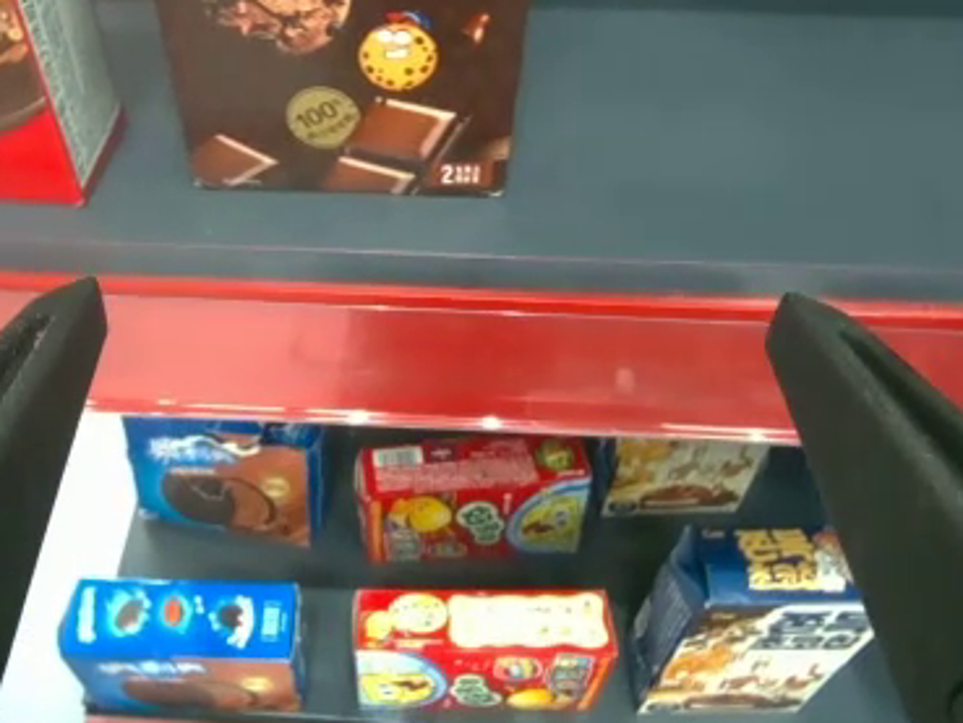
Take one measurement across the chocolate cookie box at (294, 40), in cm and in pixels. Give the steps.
Physical size ≈ 8.3 cm
Opposite edges: (165, 40), (523, 40)
Size in the image = 523 - 165 = 358 px
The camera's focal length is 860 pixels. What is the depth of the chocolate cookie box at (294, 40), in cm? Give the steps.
Depth = focal length * physical size / size in the image = 860 * 8.3 / 358 = 19.9 cm
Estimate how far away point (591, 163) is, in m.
0.241
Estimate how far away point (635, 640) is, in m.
0.508
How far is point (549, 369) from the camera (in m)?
0.217
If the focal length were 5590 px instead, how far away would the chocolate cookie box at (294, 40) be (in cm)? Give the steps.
Depth = focal length * physical size / size in the image = 5590 * 8.3 / 358 = 129.6 cm
